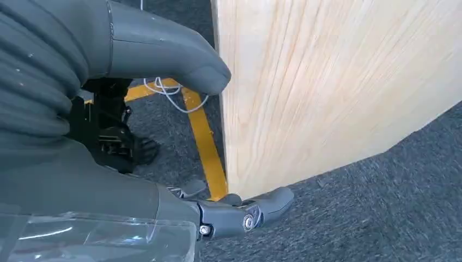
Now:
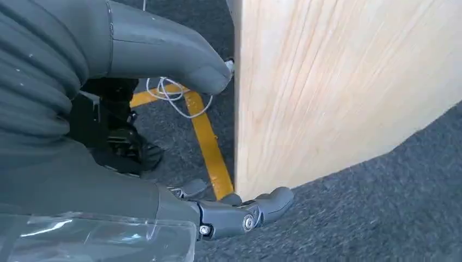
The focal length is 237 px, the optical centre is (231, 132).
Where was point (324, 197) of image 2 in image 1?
[317, 195]
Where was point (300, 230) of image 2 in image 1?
[292, 227]
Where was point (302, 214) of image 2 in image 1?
[295, 211]
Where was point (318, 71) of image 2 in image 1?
[305, 75]
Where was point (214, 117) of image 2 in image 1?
[211, 112]
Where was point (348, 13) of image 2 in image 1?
[333, 19]
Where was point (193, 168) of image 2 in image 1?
[189, 164]
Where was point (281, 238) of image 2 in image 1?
[273, 234]
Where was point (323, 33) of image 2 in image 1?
[307, 38]
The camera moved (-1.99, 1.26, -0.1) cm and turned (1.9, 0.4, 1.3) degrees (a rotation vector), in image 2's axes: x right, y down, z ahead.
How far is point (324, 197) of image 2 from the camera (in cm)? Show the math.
Match in image 1: (317, 195)
Lens distortion: small
Without the rotation = (317, 195) rotated by (-1.9, -0.4, -1.3) degrees = (317, 201)
Parallax in x = 317 − 324 = -7 px, too small to triangulate
Depth ≈ 71.8 cm
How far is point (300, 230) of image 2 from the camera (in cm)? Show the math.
Match in image 1: (292, 227)
Lens distortion: small
Without the rotation = (292, 227) rotated by (-1.9, -0.4, -1.3) degrees = (293, 235)
Parallax in x = 293 − 300 = -7 px, too small to triangulate
Depth ≈ 67.4 cm
